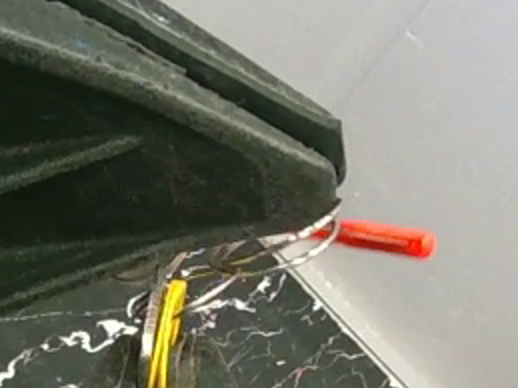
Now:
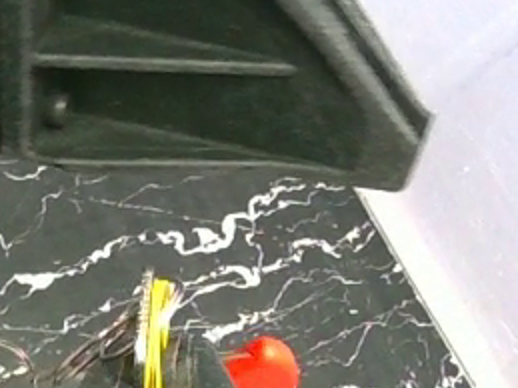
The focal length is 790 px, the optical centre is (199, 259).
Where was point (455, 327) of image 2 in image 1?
[387, 350]
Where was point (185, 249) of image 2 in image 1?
[92, 346]
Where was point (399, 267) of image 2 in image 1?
[318, 303]
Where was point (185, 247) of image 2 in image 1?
[92, 344]
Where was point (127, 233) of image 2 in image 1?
[28, 346]
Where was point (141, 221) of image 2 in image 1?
[40, 329]
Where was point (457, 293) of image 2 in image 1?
[380, 315]
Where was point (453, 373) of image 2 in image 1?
out of view
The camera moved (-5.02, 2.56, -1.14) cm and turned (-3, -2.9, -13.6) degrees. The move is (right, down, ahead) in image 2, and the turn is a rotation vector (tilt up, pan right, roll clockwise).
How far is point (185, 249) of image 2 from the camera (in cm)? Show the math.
Same point in image 1: (92, 346)
Lens distortion: small
Corrected for the turn = (92, 346) rotated by (3, 2.9, 13.6) degrees = (120, 282)
Parallax in x = 120 − 185 = -65 px
Pixels from centre = 120 − 199 = -79 px
Depth = (focal length × move right − pixels from centre × move ahead) / parallax = (790 × (-5.02) − (-79) × (-1.14)) / (-65) = (-3965.8 − 90.06) / (-65) = -4055.86 / (-65) = 62.4 cm
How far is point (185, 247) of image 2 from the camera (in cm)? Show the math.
Same point in image 1: (92, 344)
Lens distortion: small
Corrected for the turn = (92, 344) rotated by (3, 2.9, 13.6) degrees = (120, 280)
Parallax in x = 120 − 185 = -65 px
Pixels from centre = 120 − 199 = -79 px
Depth = (focal length × move right − pixels from centre × move ahead) / parallax = (790 × (-5.02) − (-79) × (-1.14)) / (-65) = (-3965.8 − 90.06) / (-65) = -4055.86 / (-65) = 62.4 cm
